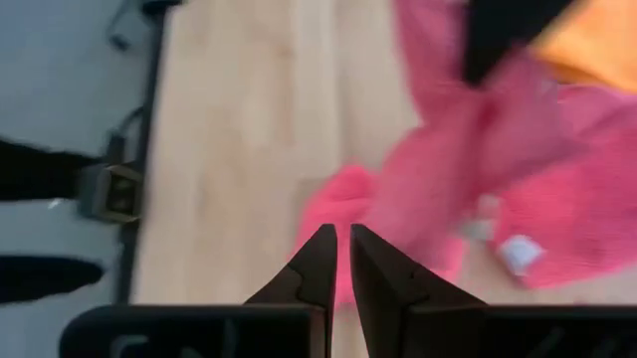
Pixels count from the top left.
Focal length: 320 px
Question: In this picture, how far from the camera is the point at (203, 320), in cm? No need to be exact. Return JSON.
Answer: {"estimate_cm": 3}

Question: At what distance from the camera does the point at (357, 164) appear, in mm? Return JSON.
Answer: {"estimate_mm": 290}

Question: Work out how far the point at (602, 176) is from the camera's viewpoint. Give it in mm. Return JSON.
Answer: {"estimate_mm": 217}

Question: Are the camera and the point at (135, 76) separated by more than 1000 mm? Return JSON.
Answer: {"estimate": true}

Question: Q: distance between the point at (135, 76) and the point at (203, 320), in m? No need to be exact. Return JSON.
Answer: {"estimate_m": 1.71}

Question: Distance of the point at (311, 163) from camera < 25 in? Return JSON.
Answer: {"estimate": true}

